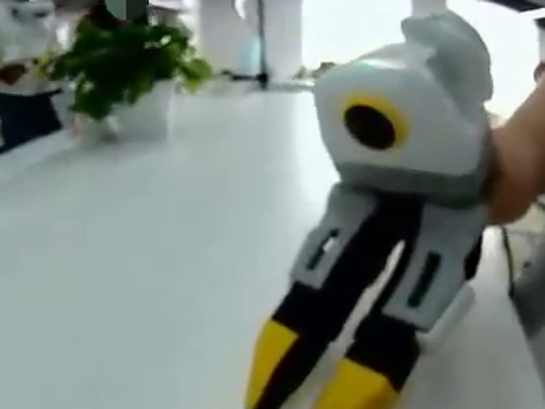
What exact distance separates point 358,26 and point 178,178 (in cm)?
496.5

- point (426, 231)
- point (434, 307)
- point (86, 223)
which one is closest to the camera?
point (434, 307)

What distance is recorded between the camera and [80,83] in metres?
0.644

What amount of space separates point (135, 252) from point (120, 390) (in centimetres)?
14.3

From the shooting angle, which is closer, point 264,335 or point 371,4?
point 264,335

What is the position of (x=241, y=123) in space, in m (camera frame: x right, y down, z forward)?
(-0.073, -0.206, 0.852)

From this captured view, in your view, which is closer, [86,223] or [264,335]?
[264,335]

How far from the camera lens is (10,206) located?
1.327 feet

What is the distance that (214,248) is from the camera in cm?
27.9

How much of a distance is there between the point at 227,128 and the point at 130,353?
2.223 ft

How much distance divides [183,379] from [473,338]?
0.180 metres

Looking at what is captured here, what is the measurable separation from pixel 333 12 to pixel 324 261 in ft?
17.208

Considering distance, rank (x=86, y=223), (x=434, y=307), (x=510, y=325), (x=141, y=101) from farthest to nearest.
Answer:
(x=141, y=101) > (x=86, y=223) > (x=510, y=325) > (x=434, y=307)

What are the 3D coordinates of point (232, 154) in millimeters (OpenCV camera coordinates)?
(-64, -83, 559)

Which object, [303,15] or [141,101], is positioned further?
[303,15]

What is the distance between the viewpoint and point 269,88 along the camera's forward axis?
6.990 feet

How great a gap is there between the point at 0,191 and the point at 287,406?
61.1 cm

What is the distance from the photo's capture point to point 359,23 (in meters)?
4.424

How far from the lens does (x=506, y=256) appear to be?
0.266m

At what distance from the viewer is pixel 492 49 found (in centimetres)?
362.0

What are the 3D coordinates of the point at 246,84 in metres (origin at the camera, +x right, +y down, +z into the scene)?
(-0.137, -0.714, 1.952)

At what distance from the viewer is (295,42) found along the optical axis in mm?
4712

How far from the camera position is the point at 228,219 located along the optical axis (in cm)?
33.0
